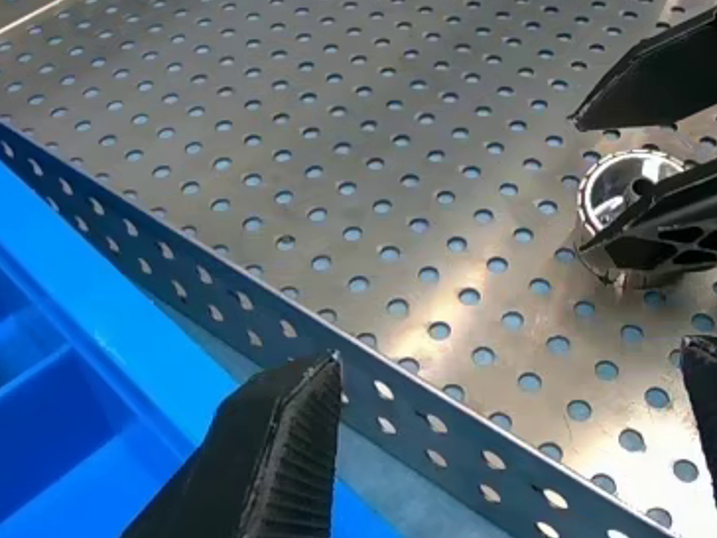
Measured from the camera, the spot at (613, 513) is 14 centimeters away.
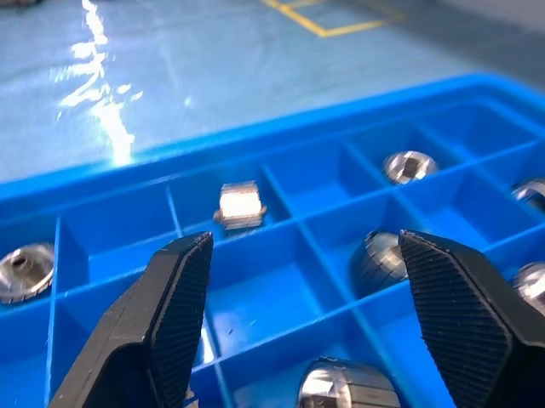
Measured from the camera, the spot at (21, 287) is 15 centimeters away.
